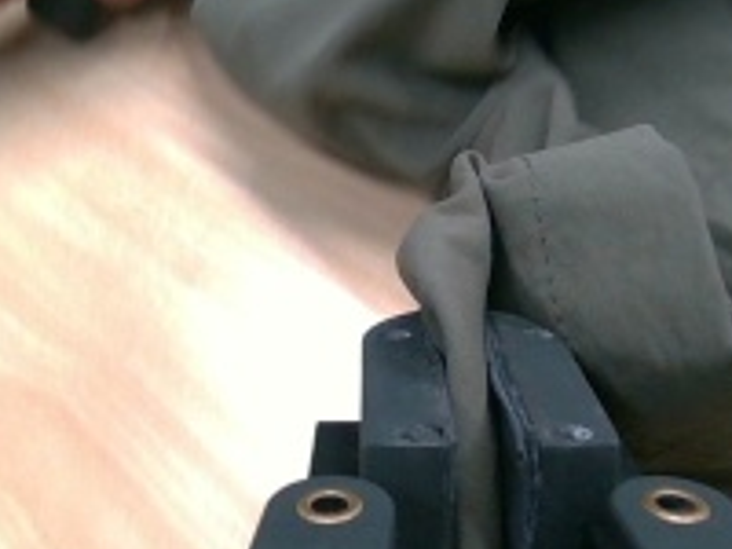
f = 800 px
[request] Which is farther away in this picture, the shorts located at (605,261) or the spot at pixel (140,261)? Format: JSON
[reply] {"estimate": "spot at pixel (140,261)"}
[request] Need depth of the spot at pixel (177,75) from the camera. In millimetres, please. Format: JSON
[reply] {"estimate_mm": 290}
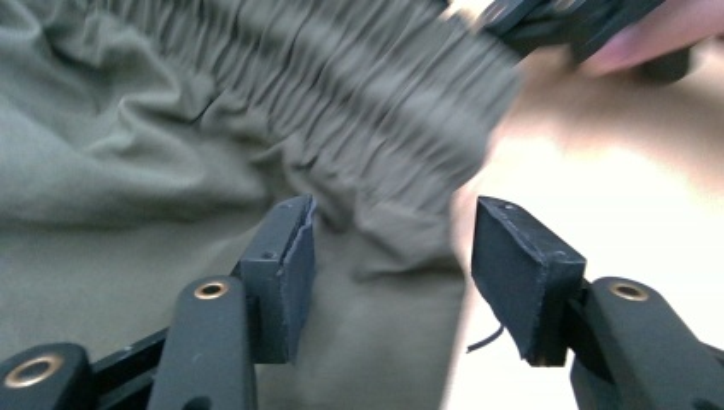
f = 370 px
[request] Which is farther away in this picture, the spot at pixel (282,181) or the spot at pixel (204,253)? Format: JSON
[reply] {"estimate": "spot at pixel (282,181)"}
[request] Need depth of the spot at pixel (335,161) from the camera. In millimetres, please. Format: JSON
[reply] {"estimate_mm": 151}
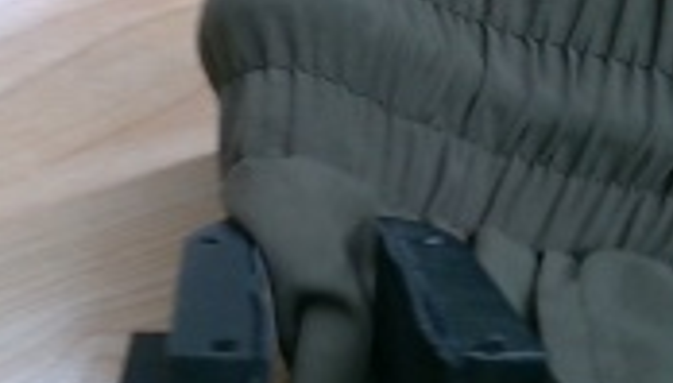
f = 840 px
[request] Need depth of the spot at pixel (168,199) from the camera. In millimetres, please. Format: JSON
[reply] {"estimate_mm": 177}
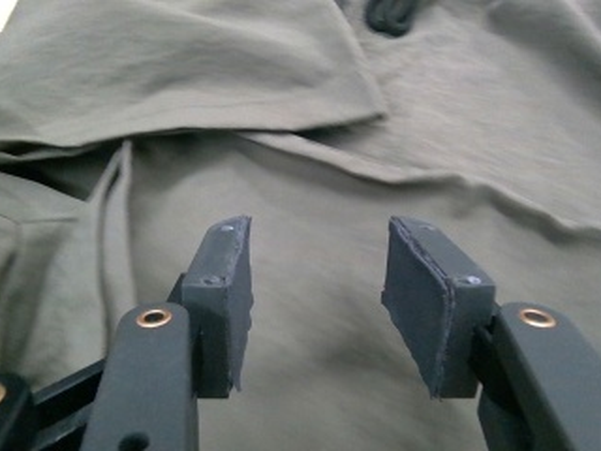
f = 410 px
[request] Need depth of the spot at pixel (331,29) from the camera. In millimetres, please. Format: JSON
[reply] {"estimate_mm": 186}
